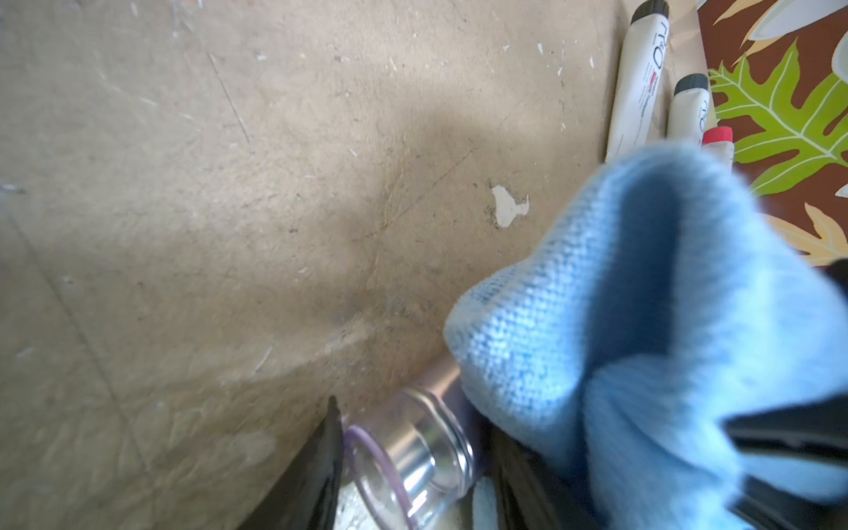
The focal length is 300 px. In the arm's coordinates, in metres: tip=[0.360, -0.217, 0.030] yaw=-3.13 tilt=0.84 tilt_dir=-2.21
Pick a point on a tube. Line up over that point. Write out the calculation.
Tube: at (413, 441)
Where the gripper would land: (421, 428)
Error right in the picture ≈ -0.008 m
Error up in the picture ≈ 0.000 m
Picture right, in the arm's axes = (cos(yaw), sin(yaw)) = (cos(-3.13), sin(-3.13)) = (-1.000, -0.012)
Picture up, in the arm's axes = (-sin(yaw), cos(yaw)) = (0.012, -1.000)
Move = error right × picture right + error up × picture up = -0.008 × (-1.000, -0.012) + 0.000 × (0.012, -1.000) = (0.008, 0.000) m
Goal = tip + move = (0.360, -0.217) + (0.008, 0.000) = (0.368, -0.217) m
Distance to move = √(0.008² + 0.000²) = 0.008 m
Lined up before moving (within 0.02 m)? 0.008 < 0.02, so yes
